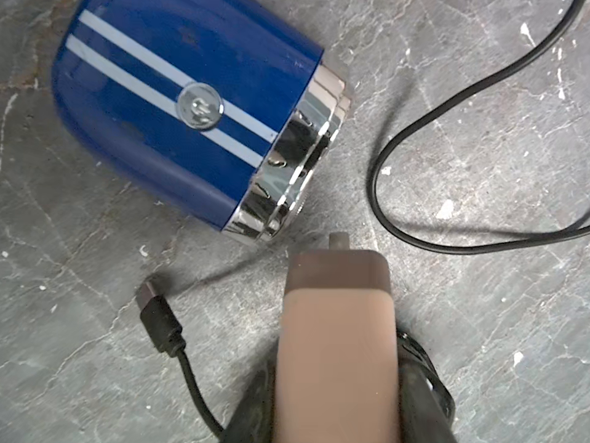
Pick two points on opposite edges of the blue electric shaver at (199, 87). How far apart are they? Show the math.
Real size ≈ 5.3 cm
Opposite edges: (142, 186), (251, 0)
Apparent size = √((251 − 142)² + (186 − 0)²) = 216 px
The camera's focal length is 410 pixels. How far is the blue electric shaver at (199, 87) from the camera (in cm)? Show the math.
Distance from the camera = focal length × real size / apparent size = 410 × 5.3 / 216 = 10.1 cm
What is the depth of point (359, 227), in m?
0.147
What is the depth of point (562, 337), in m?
0.174
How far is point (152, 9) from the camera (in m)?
0.095
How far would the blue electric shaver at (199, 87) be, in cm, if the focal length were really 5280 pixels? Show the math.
Distance from the camera = focal length × real size / apparent size = 5280 × 5.3 / 216 = 129.6 cm
